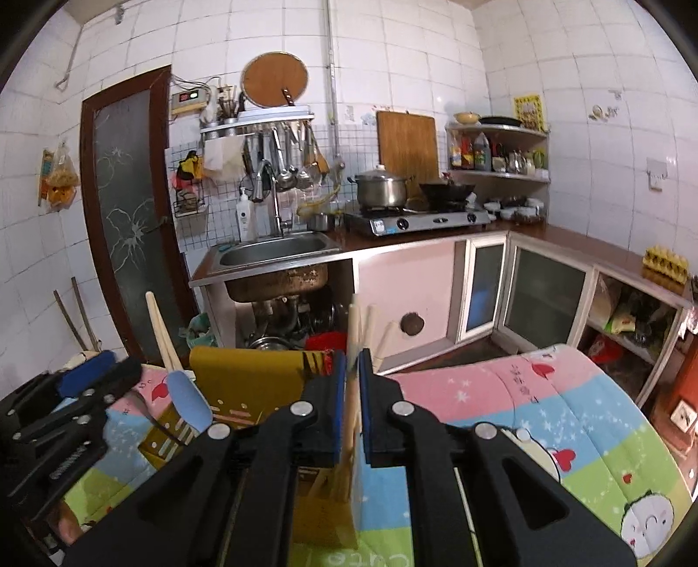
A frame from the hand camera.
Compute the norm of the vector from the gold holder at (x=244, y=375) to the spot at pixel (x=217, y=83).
1.558 m
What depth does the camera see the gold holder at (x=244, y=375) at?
0.172 m
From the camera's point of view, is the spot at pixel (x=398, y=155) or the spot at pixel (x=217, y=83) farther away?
The spot at pixel (x=398, y=155)
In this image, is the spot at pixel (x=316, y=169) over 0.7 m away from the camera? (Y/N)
Y
